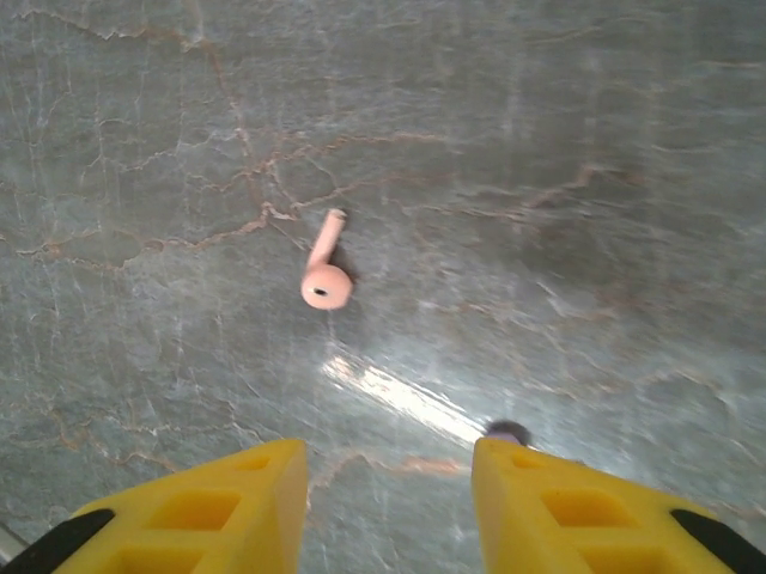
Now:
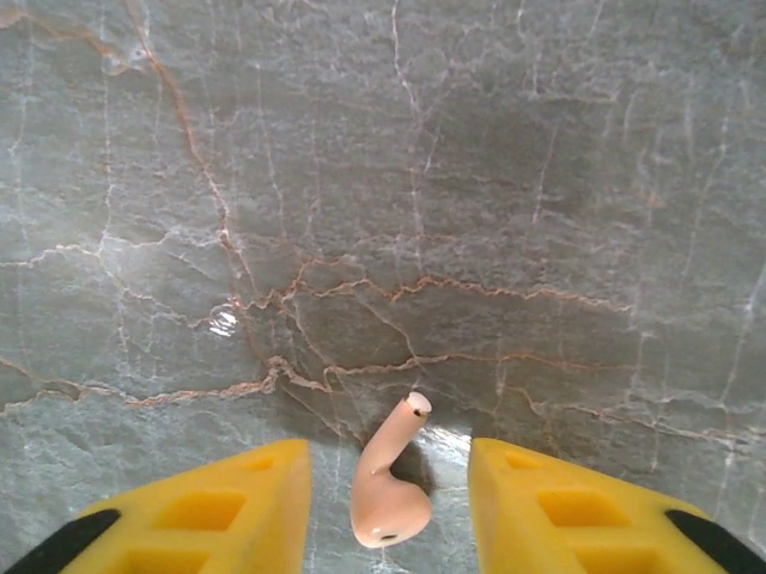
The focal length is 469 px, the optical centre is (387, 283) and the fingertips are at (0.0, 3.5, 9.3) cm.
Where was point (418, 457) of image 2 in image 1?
[344, 256]
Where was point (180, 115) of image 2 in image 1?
[216, 68]
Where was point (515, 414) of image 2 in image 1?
[394, 217]
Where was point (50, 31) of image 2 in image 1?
[157, 35]
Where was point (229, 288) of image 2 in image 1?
[241, 163]
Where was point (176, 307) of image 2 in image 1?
[214, 180]
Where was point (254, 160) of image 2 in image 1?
[252, 86]
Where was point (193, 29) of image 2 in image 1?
[222, 21]
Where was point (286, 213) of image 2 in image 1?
[268, 113]
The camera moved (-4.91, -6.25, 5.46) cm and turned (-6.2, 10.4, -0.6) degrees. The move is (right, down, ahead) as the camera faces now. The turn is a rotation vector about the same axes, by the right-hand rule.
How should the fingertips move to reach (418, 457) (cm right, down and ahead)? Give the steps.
Match in image 1: (344, 256)
Lens distortion: small
With the camera's turn undone = (344, 256) rotated by (6.2, -10.4, 0.6) degrees = (255, 202)
Parallax in y = 202 - 457 = -255 px
Pixels from centre = 202 - 283 = -81 px
Depth = (focal length × move down - pixels from centre × move ahead) / parallax = (469 × (-6.25) - (-81) × 5.46) / (-255) = (-2931.25 - (-442.26)) / (-255) = -2488.99 / (-255) = 9.8 cm
Right of the camera = (x - centre x) × depth / focal length = (418 - 387) × 9.8 / 469 = 0.6 cm
Down from the camera = (y - centre y) × depth / focal length = (457 - 283) × 9.8 / 469 = 3.6 cm
From the fingertips = (right, down, depth) - fingertips = (0.6, 3.6, 9.8) - (0.0, 3.5, 9.3) = (0.6, 0.1, 0.5) cm
Is that point where the fingertips would close? yes
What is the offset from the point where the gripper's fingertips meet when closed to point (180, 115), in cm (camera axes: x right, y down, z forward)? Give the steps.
Match in image 1: (216, 68)
Lens distortion: small
With the camera's turn undone = (216, 68) rotated by (6.2, -10.4, 0.6) degrees = (100, -24)
Parallax in y = -24 - 115 = -139 px
Pixels from centre = -24 - 283 = -307 px
Depth = (focal length × move down - pixels from centre × move ahead) / parallax = (469 × (-6.25) - (-307) × 5.46) / (-139) = (-2931.25 - (-1676.22)) / (-139) = -1255.03 / (-139) = 9.0 cm
Right of the camera = (x - centre x) × depth / focal length = (180 - 387) × 9.0 / 469 = -4.0 cm
Down from the camera = (y - centre y) × depth / focal length = (115 - 283) × 9.0 / 469 = -3.2 cm
From the fingertips = (right, down, depth) - fingertips = (-4.0, -3.2, 9.0) - (0.0, 3.5, 9.3) = (-4.0, -6.7, -0.3) cm
Is that point where the fingertips would close? no
